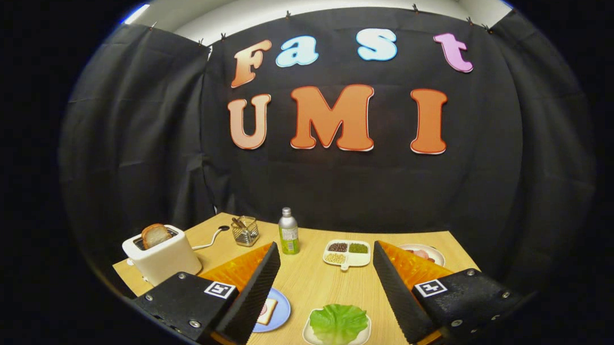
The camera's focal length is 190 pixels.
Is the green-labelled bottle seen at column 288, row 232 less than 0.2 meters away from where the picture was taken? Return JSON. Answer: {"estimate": false}
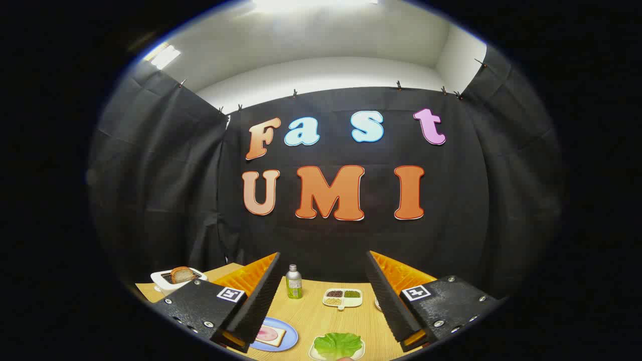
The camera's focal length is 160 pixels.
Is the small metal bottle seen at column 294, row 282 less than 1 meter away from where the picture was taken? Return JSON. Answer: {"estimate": true}
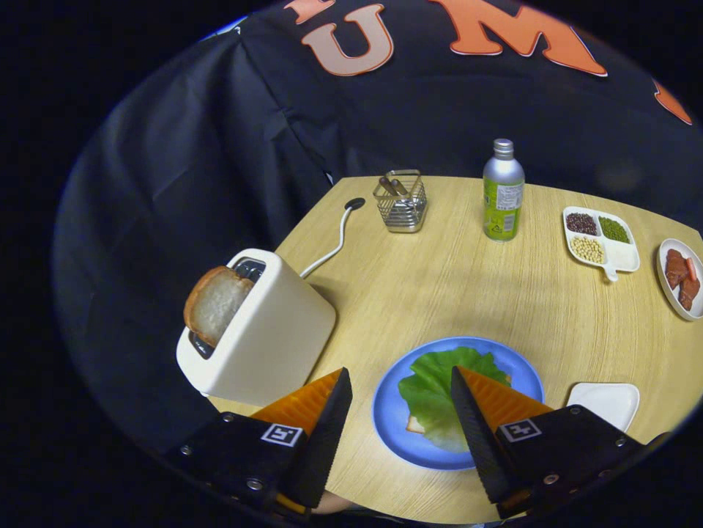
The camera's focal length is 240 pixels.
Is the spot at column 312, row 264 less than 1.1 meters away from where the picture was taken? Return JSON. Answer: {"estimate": true}
